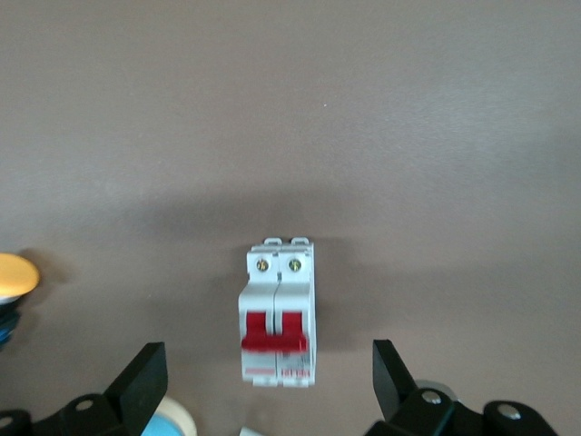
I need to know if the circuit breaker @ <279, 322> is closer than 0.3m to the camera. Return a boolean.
True
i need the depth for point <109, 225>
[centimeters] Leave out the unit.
24.4
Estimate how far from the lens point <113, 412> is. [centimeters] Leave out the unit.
10.1
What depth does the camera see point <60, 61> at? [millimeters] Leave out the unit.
232
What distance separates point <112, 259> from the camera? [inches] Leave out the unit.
9.7
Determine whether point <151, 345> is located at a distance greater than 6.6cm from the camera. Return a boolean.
True
